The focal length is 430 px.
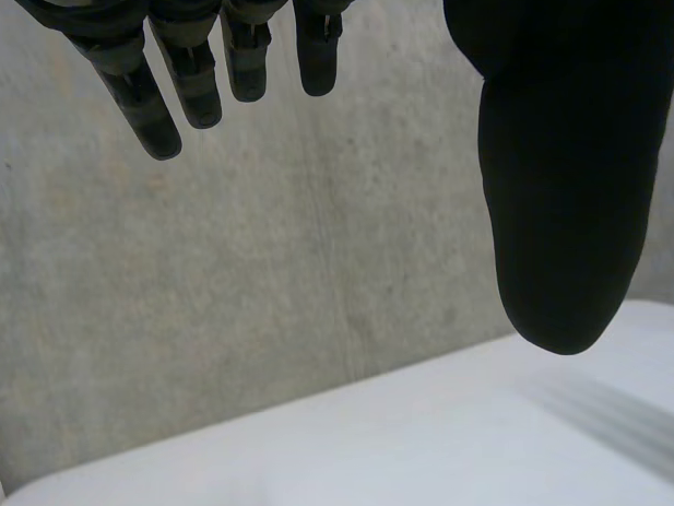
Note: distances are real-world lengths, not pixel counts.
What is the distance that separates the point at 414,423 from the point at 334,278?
27.5cm

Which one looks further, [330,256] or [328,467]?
[330,256]

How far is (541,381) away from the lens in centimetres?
65.4

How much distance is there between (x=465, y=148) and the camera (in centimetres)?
80.8

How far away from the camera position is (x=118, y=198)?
25.89 inches

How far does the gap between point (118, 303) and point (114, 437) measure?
0.719 ft

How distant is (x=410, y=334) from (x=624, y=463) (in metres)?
0.40

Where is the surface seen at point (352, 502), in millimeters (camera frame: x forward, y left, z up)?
(484, -17, -285)

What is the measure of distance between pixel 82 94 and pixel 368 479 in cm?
67.0

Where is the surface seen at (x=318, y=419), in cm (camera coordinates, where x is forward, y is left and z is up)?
(67.8, 3.0, -26.5)

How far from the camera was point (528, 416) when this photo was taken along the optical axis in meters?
0.57

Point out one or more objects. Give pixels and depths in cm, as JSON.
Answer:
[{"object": "wall", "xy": [259, 267], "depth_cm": 72.3}]

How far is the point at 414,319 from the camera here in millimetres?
806

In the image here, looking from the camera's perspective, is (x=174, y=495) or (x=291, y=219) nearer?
(x=174, y=495)

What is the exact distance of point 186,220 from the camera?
0.69m

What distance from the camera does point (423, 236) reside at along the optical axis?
0.80m

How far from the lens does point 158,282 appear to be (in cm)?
68.3
